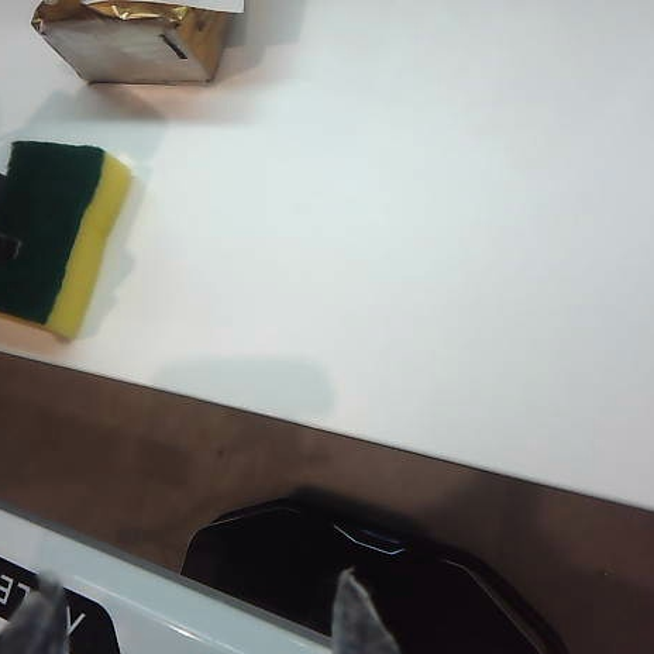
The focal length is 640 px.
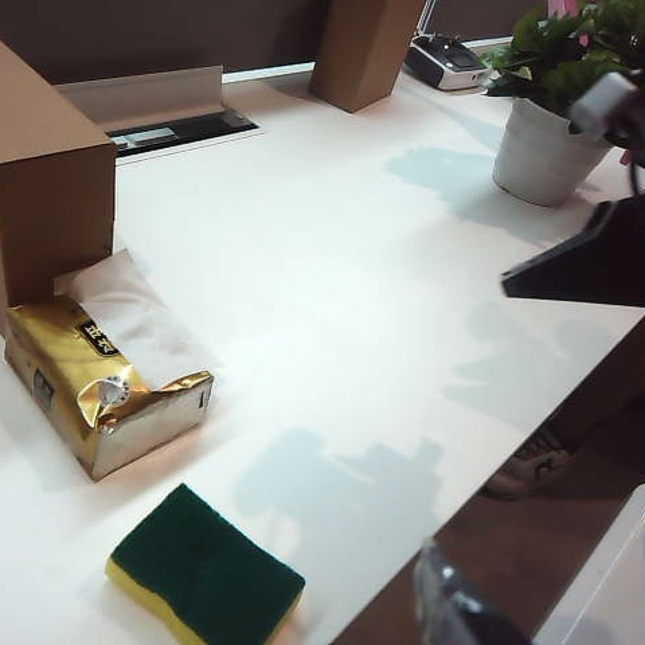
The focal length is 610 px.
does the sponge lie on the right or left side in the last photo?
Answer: left
